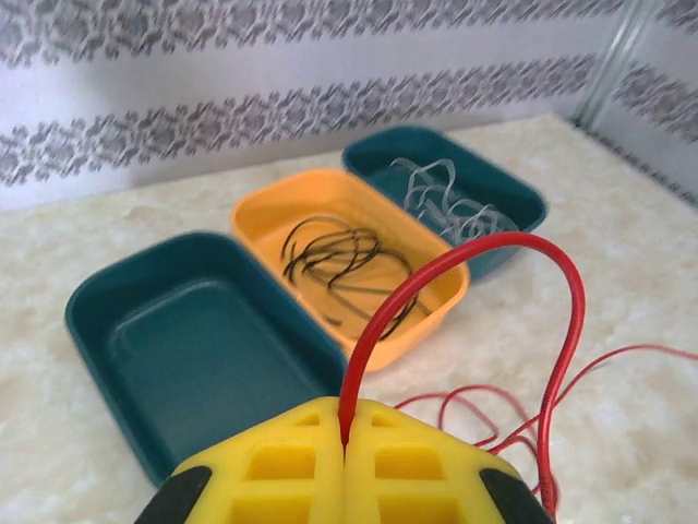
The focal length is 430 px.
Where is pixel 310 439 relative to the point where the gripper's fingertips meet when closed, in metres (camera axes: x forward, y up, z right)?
(-0.020, 0.004, -0.006)

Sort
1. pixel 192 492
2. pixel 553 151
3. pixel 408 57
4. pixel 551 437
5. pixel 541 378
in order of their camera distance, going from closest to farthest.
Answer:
pixel 192 492
pixel 551 437
pixel 541 378
pixel 408 57
pixel 553 151

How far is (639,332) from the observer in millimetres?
461

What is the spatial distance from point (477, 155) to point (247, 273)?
0.338 m

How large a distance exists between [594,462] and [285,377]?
27.9 cm

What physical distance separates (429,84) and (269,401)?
522mm

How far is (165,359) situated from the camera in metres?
0.404

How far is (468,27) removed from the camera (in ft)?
2.018

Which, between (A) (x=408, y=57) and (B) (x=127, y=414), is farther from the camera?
(A) (x=408, y=57)

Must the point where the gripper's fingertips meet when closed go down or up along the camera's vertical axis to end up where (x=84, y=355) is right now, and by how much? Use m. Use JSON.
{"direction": "down", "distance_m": 0.035}

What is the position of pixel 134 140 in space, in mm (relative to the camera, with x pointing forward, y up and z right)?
(538, 158, -261)

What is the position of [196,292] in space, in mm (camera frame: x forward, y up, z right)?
(459, -28, -155)

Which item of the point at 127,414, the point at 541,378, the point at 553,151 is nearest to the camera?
the point at 127,414

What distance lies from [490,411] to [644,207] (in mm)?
435

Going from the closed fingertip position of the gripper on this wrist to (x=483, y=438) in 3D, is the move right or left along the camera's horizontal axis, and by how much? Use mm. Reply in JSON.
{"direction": "right", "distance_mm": 123}

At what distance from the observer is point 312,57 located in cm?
55.7

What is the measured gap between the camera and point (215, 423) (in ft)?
1.200

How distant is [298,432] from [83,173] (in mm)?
584

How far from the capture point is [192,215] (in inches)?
21.59

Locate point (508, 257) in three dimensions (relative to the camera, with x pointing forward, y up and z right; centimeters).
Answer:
(50.4, 1.0, 19.7)

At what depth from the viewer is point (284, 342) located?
418mm

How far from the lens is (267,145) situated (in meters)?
0.618

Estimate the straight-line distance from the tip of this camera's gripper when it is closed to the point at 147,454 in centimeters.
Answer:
26.1

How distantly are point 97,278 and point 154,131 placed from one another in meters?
0.239

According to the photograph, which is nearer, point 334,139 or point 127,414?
point 127,414

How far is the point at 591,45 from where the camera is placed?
726 millimetres

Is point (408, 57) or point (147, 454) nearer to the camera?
point (147, 454)
